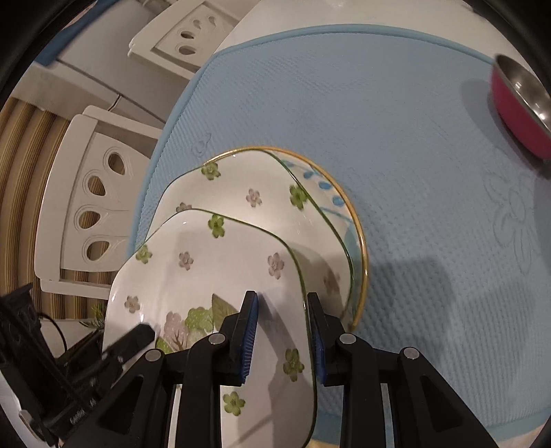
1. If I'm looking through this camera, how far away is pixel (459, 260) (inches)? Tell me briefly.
4.3 inches.
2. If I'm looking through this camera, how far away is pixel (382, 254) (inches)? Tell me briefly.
5.3 inches.
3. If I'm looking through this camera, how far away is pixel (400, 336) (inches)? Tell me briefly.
4.8 inches.
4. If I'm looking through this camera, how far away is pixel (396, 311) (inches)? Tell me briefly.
4.9 inches.
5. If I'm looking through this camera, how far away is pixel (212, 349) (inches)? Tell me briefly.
2.7 inches.
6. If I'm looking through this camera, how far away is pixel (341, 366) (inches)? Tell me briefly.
2.6 inches.
